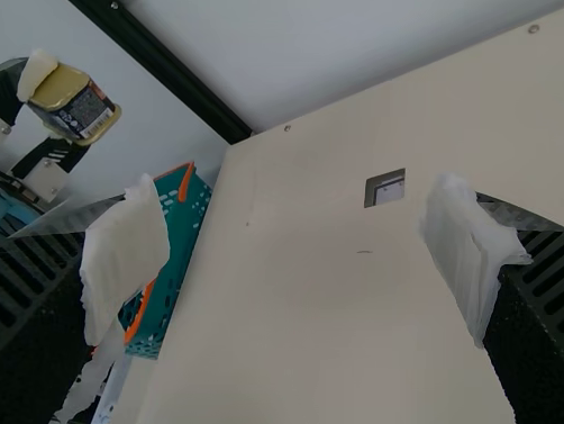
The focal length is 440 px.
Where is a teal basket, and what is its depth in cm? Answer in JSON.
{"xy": [183, 195], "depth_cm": 82.4}
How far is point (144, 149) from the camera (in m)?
1.045
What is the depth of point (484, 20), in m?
0.670
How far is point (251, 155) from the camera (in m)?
0.852
